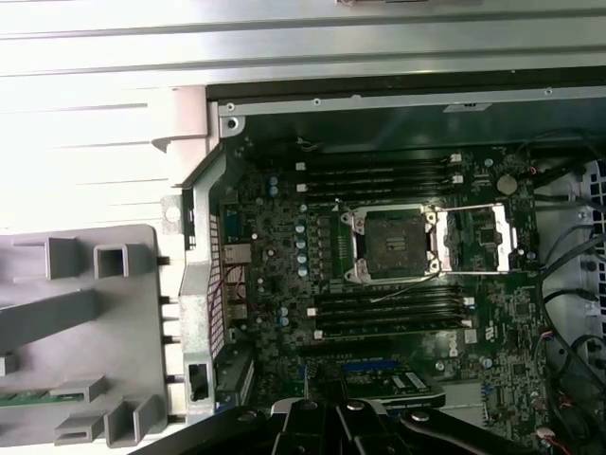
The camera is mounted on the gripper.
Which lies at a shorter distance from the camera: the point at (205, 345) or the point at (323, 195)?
Out of the point at (205, 345) and the point at (323, 195), closest to the camera is the point at (205, 345).
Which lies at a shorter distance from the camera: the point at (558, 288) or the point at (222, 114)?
Out of the point at (558, 288) and the point at (222, 114), closest to the camera is the point at (222, 114).
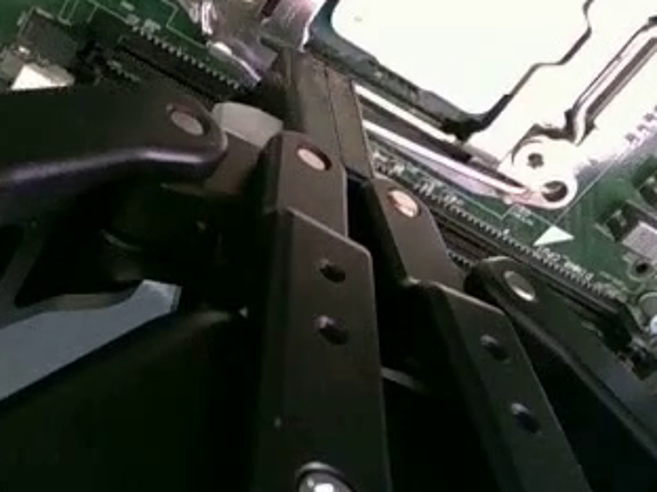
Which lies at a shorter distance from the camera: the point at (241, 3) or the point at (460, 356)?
Out of the point at (241, 3) and the point at (460, 356), closest to the camera is the point at (460, 356).
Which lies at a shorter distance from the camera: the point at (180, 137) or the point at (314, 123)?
Out of the point at (180, 137) and the point at (314, 123), closest to the camera is the point at (180, 137).
